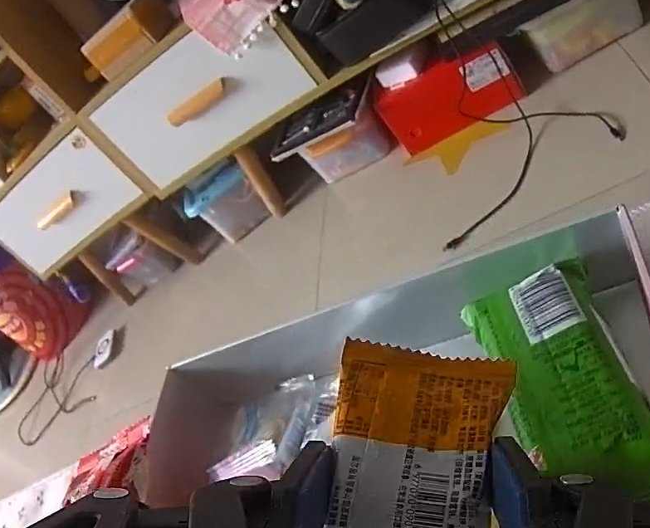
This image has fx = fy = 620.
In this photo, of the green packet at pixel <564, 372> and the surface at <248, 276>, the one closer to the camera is the green packet at pixel <564, 372>.
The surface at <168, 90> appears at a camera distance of 981 mm.
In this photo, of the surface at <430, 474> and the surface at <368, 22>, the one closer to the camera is the surface at <430, 474>.
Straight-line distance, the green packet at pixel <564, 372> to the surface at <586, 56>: 901 mm.
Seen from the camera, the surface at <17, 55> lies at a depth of 938 mm.
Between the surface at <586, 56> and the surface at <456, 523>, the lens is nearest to the surface at <456, 523>.
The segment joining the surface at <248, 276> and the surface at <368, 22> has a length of 505 mm.
